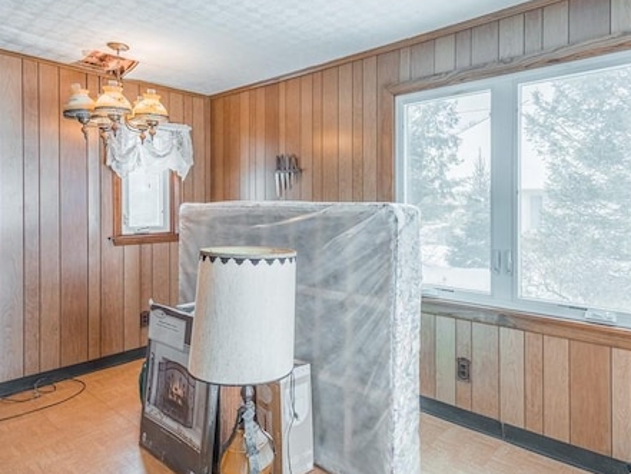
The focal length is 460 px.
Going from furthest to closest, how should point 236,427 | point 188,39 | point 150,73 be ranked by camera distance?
point 150,73 > point 188,39 > point 236,427

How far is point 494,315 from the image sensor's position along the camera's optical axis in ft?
8.31

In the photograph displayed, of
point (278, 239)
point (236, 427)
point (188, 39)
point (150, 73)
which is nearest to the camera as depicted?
point (236, 427)

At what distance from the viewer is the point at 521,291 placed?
246 centimetres

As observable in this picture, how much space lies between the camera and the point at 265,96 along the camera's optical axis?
13.0 feet

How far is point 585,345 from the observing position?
222 cm

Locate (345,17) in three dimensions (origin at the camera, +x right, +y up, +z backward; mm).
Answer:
(178, 1274, -2579)

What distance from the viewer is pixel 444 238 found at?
280 cm

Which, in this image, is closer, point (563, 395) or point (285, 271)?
point (285, 271)

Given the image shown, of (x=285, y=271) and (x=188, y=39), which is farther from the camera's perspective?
(x=188, y=39)

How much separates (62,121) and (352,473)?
3196mm

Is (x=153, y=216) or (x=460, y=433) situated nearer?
(x=460, y=433)

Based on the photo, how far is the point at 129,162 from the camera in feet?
12.9

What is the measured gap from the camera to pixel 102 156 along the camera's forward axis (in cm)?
382

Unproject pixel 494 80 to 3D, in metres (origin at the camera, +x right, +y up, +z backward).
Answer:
(1.03, 0.90, -2.49)

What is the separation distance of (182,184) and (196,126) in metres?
0.57

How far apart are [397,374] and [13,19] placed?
291cm

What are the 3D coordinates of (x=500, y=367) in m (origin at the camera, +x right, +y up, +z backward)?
(1.04, -0.73, -2.54)

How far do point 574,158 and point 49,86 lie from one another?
361 centimetres

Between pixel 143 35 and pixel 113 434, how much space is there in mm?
2412

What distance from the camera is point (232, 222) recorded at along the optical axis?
106 inches

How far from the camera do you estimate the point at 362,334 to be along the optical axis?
2.11 meters

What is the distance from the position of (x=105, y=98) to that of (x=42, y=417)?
2.01 meters
